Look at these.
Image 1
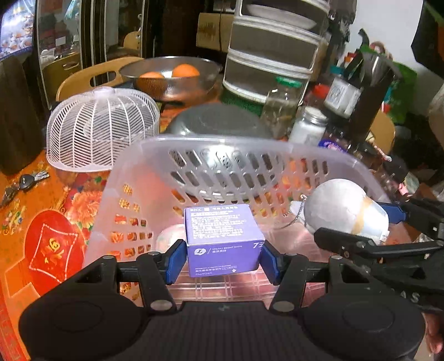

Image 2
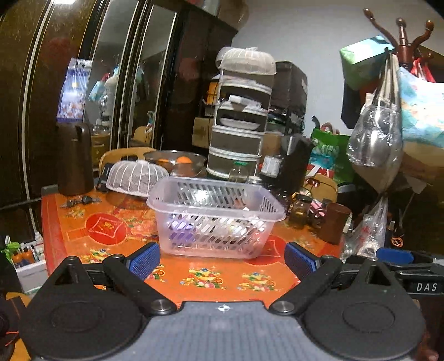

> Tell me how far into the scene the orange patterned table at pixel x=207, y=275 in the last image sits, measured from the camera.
400 millimeters.
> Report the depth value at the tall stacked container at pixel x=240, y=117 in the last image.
799 millimeters.
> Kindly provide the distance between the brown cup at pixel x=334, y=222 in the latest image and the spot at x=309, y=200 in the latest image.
107 millimeters.
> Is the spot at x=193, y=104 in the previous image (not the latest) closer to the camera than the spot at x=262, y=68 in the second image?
Yes.
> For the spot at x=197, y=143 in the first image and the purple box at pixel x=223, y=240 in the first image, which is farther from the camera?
The spot at x=197, y=143 in the first image.
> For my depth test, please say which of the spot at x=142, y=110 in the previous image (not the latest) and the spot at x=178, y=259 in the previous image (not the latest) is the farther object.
The spot at x=142, y=110 in the previous image (not the latest).
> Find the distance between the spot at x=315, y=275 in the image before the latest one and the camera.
91 millimeters.
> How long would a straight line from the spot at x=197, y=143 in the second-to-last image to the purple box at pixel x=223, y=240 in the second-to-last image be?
112 millimeters.
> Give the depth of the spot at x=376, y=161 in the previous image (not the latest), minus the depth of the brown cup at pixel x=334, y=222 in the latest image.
-242 millimeters.
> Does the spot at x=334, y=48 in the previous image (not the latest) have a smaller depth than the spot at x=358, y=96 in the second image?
Yes.
